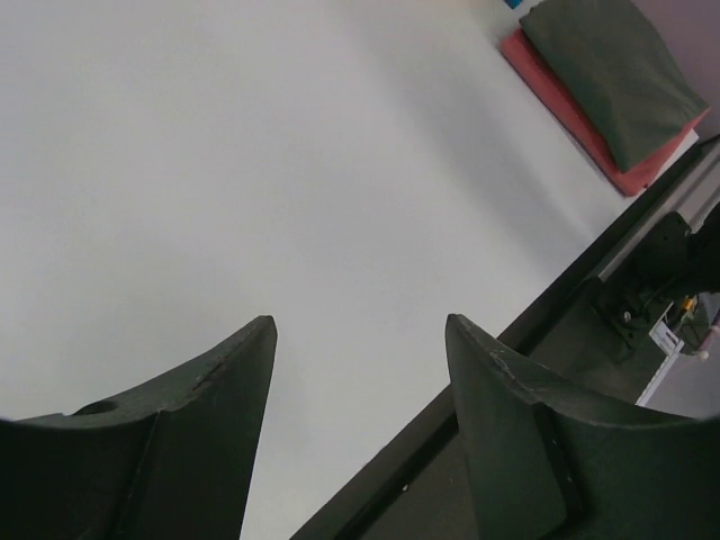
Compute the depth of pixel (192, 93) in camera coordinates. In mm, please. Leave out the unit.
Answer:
384
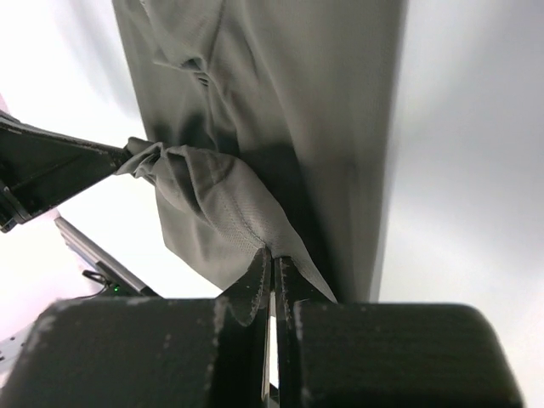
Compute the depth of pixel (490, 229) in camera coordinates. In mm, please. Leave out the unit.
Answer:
158
